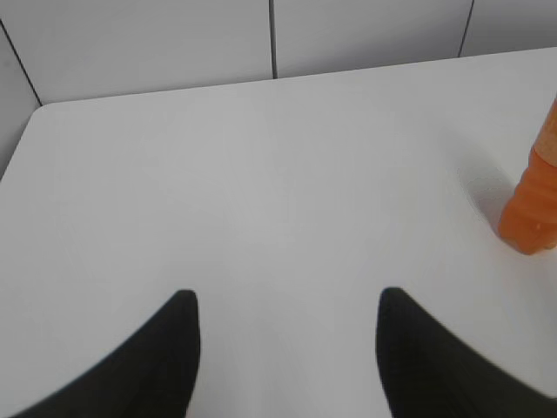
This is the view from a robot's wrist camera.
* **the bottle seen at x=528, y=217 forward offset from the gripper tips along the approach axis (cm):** 27.1
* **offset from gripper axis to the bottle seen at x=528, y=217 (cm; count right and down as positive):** (23.0, 9.2)
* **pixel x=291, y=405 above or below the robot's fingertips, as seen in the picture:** below
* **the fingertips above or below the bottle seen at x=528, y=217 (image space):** below
